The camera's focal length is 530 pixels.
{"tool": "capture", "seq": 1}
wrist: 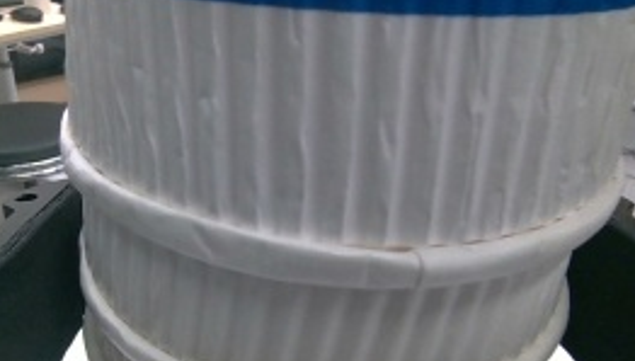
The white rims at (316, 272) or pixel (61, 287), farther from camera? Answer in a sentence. Pixel (61, 287) is farther.
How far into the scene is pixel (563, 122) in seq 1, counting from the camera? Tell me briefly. About 4.8 cm from the camera.
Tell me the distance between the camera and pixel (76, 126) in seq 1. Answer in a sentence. The camera is 5.7 cm from pixel (76, 126) in seq 1.
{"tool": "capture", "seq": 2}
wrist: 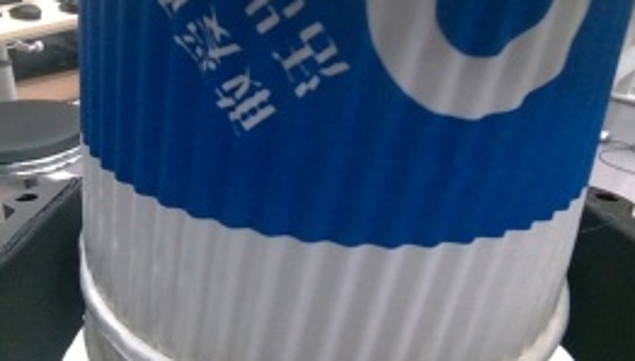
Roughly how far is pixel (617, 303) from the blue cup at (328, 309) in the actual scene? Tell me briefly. Approximately 5.8 cm.
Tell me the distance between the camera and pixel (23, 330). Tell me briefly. Around 7.0 cm.
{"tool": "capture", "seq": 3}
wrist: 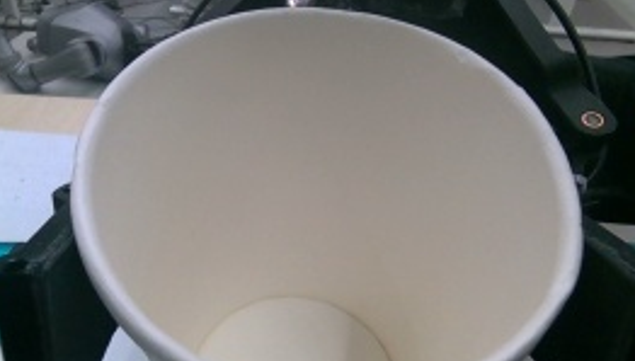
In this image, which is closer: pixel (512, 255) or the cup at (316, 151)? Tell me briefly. Going with pixel (512, 255).
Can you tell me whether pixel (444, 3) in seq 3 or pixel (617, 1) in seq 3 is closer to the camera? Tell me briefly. pixel (444, 3) in seq 3
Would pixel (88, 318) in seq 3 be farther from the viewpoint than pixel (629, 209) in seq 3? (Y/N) N
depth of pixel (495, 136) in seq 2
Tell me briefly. 4.4 cm or so.
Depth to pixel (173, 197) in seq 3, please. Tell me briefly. 9.2 cm.
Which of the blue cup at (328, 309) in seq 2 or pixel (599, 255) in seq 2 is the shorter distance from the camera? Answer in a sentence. The blue cup at (328, 309) in seq 2 is in front.
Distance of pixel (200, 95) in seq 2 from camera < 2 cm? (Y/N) N
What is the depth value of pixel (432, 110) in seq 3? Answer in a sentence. I'd say 9.3 cm.
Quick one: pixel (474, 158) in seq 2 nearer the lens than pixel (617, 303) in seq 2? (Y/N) Y
